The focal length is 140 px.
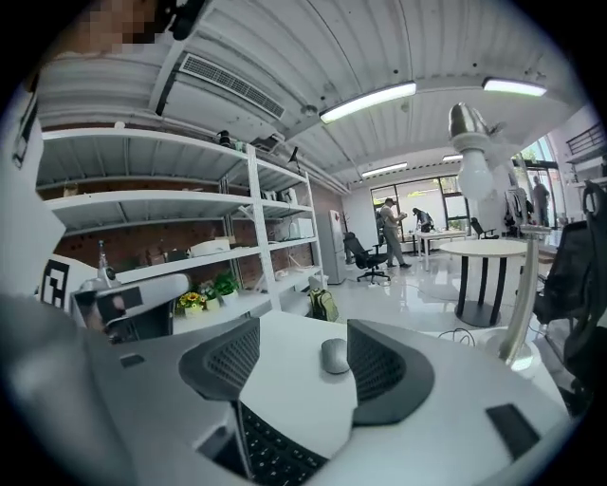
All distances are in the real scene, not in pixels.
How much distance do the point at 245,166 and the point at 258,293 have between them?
1.23 metres

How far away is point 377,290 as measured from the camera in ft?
7.15

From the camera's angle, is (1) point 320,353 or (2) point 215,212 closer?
(1) point 320,353

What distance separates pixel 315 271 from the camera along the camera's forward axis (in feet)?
6.21

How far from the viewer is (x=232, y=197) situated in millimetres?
989

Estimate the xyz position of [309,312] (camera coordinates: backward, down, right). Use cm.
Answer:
(-171.5, 81.0, 9.0)

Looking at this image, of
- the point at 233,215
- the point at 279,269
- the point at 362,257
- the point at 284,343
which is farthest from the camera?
the point at 362,257

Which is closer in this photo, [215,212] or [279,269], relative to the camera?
[215,212]

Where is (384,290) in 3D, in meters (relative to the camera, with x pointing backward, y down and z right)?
(-2.119, 0.699, 1.340)

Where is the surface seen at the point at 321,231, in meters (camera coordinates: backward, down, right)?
(-2.747, -0.327, 0.357)

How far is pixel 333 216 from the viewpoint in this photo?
2.69 metres

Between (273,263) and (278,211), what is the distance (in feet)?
2.65

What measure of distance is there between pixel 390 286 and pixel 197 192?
282.3 centimetres

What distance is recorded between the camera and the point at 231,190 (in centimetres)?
157.6

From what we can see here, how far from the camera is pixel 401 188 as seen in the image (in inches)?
159.19

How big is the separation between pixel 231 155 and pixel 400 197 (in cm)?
502.5

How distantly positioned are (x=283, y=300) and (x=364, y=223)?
4064 millimetres

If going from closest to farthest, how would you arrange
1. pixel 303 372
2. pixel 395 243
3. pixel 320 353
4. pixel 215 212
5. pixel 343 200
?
pixel 303 372
pixel 320 353
pixel 215 212
pixel 395 243
pixel 343 200

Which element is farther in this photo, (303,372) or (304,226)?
(304,226)

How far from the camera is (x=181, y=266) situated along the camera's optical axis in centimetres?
67.7

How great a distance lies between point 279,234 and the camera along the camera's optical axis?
1849 mm

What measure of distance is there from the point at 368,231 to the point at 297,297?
152.50 inches

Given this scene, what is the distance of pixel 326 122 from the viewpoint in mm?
1459
